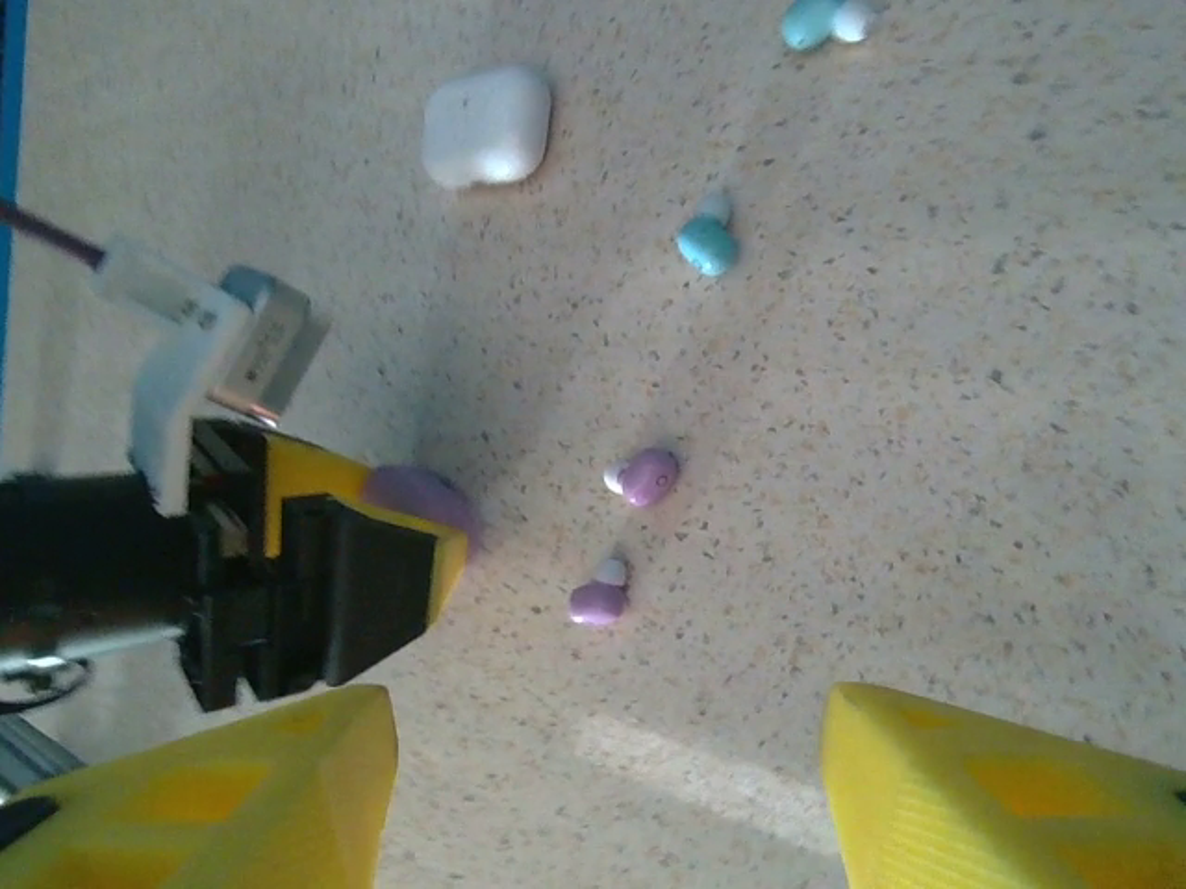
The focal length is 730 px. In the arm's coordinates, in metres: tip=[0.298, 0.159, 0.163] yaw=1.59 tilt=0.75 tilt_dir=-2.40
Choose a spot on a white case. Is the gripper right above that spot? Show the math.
White case: pixel (486, 126)
Spot straight below the gripper: (868, 595)
Error right in the picture ≈ -0.131 m
Error up in the picture ≈ 0.176 m
Picture right, in the arm's axes = (cos(yaw), sin(yaw)) = (cos(1.59), sin(1.59)) = (-0.019, 1.000)
Picture up, in the arm's axes = (-sin(yaw), cos(yaw)) = (-1.000, -0.019)
Move = error right · picture right + error up · picture up = -0.131 · (-0.019, 1.000) + 0.176 · (-1.000, -0.019) = (-0.174, -0.134) m
Goal = tip + move = (0.298, 0.159) + (-0.174, -0.134) = (0.124, 0.025) m
Distance to move = √((-0.174)² + (-0.134)²) = 0.220 m
Lined up (within 0.02 m)? 0.220 ≥ 0.02, so no
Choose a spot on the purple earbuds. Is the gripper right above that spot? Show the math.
Purple earbuds: pixel (597, 597)
Spot straight below the gripper: (868, 595)
Error right in the picture ≈ -0.091 m
Error up in the picture ≈ -0.004 m
Picture right, in the arm's axes = (cos(yaw), sin(yaw)) = (cos(1.59), sin(1.59)) = (-0.019, 1.000)
Picture up, in the arm's axes = (-sin(yaw), cos(yaw)) = (-1.000, -0.019)
Move = error right · picture right + error up · picture up = -0.091 · (-0.019, 1.000) + (-0.004) · (-1.000, -0.019) = (0.006, -0.091) m
Goal = tip + move = (0.298, 0.159) + (0.006, -0.091) = (0.304, 0.068) m
Distance to move = √(0.006² + (-0.091)²) = 0.091 m
Lined up (within 0.02 m)? 0.091 ≥ 0.02, so no
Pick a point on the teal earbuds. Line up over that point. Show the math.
Teal earbuds: pixel (708, 243)
Spot straight below the gripper: (868, 595)
Error right in the picture ≈ -0.043 m
Error up in the picture ≈ 0.114 m
Picture right, in the arm's axes = (cos(yaw), sin(yaw)) = (cos(1.59), sin(1.59)) = (-0.019, 1.000)
Picture up, in the arm's axes = (-sin(yaw), cos(yaw)) = (-1.000, -0.019)
Move = error right · picture right + error up · picture up = -0.043 · (-0.019, 1.000) + 0.114 · (-1.000, -0.019) = (-0.113, -0.045) m
Goal = tip + move = (0.298, 0.159) + (-0.113, -0.045) = (0.185, 0.114) m
Distance to move = √((-0.113)² + (-0.045)²) = 0.122 m
Lined up to begin with (within 0.02 m)? 0.122 ≥ 0.02, so no
